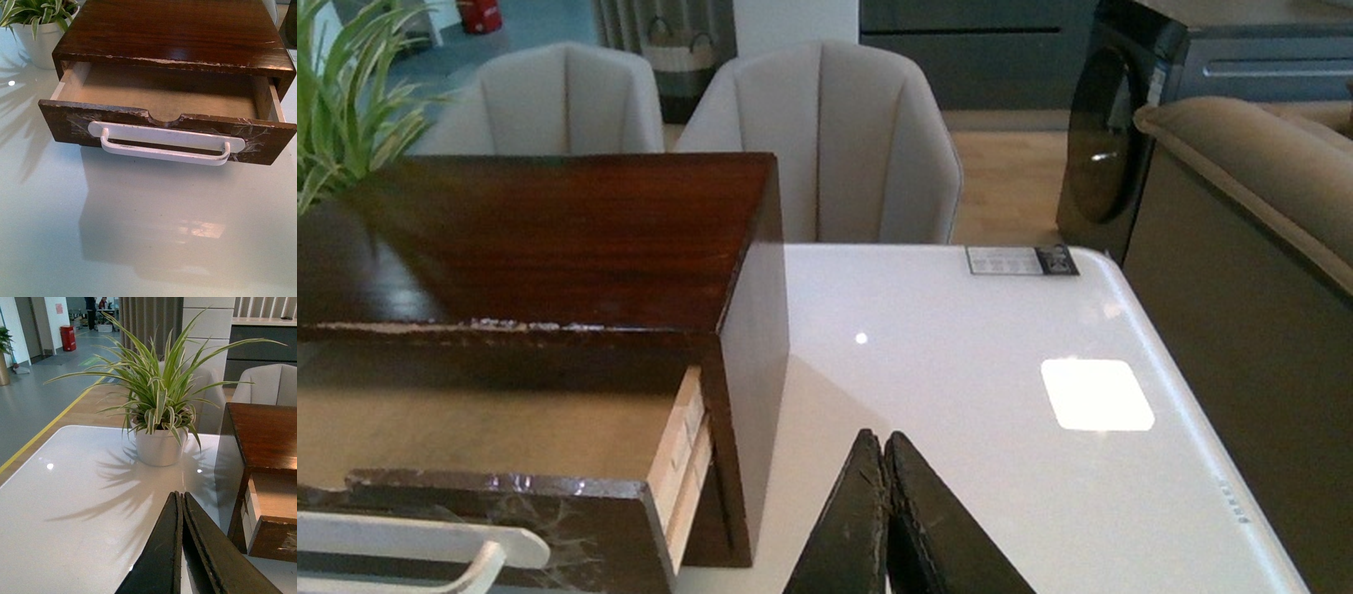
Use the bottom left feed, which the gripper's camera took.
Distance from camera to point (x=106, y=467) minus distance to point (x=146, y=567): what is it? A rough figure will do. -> It's 66 centimeters deeper.
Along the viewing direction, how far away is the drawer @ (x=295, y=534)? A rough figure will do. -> That's 30 centimeters.
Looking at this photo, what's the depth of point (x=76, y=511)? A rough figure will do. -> Estimated at 58 centimeters.
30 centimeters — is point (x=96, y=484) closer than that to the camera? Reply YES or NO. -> NO
